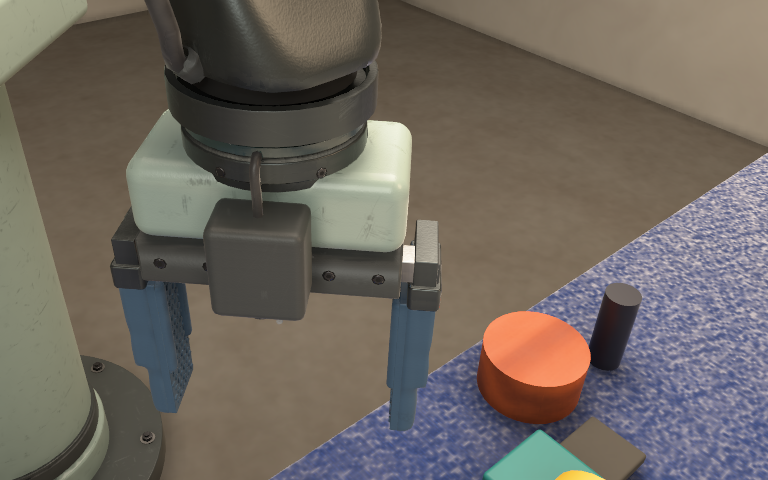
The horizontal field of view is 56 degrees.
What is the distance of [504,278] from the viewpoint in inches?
70.04

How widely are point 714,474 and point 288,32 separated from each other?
1.272ft

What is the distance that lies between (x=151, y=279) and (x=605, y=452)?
29.9 cm

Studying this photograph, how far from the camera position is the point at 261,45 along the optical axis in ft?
0.658

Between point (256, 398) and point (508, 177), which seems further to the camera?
point (508, 177)

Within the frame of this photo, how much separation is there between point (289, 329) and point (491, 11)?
200.3 centimetres

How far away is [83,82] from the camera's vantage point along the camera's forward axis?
8.414ft

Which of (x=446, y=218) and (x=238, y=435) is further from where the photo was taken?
(x=446, y=218)

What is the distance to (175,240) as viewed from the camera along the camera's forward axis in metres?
0.255

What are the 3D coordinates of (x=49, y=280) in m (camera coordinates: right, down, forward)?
(-0.478, 0.058, 1.035)

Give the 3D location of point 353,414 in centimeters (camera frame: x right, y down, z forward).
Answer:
(-5.9, 34.0, 141.2)

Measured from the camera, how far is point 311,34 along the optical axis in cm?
21.0

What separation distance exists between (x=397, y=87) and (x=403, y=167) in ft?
8.110

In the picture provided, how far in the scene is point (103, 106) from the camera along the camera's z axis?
2.422 metres

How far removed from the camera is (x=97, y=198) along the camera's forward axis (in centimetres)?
197.6

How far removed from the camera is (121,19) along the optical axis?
308.6 centimetres

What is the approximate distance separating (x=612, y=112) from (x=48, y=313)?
208.6 centimetres

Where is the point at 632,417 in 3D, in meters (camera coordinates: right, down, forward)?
(0.164, 0.117, 0.477)

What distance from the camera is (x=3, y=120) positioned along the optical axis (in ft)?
2.908

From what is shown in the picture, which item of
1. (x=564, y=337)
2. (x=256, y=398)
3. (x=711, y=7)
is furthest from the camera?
(x=711, y=7)

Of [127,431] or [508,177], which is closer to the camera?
[127,431]

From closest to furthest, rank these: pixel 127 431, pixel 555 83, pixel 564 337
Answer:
1. pixel 564 337
2. pixel 127 431
3. pixel 555 83

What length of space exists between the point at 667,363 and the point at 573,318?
0.074m
